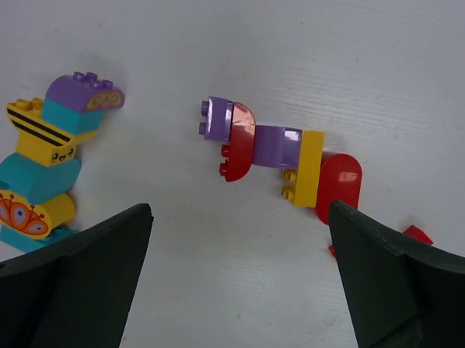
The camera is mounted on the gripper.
Question: Reading the image line by line, starting at the top like a page of text, which of the teal block near x=57, y=115 or the yellow brick near x=306, y=177 comes later?
Answer: the yellow brick

Question: An arrow in the image starts at the yellow brick near x=306, y=177 and ends at the teal block near x=57, y=115. Ignoring vertical movement, which way does it point, right or left?
Answer: left

Question: Putting the teal block near x=57, y=115 and the yellow brick near x=306, y=177 in a lunchbox without changing their sideways order in the image, on which side does the teal block near x=57, y=115 end up: left or right?
Answer: left

